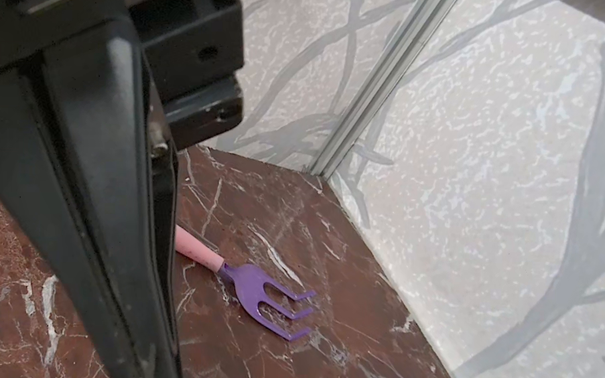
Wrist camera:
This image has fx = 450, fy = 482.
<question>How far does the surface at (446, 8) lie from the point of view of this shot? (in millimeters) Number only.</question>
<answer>782</answer>
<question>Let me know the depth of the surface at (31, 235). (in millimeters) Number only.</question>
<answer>84</answer>
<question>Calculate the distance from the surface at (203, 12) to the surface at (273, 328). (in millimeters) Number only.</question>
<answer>409</answer>
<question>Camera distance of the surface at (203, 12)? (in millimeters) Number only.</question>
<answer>120</answer>
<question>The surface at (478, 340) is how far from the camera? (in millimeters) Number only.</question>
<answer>647</answer>
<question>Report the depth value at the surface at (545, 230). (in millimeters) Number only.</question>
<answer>624</answer>
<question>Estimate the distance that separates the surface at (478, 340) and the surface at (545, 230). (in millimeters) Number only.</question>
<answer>142</answer>
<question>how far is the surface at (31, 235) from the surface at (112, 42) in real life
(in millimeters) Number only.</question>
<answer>43</answer>
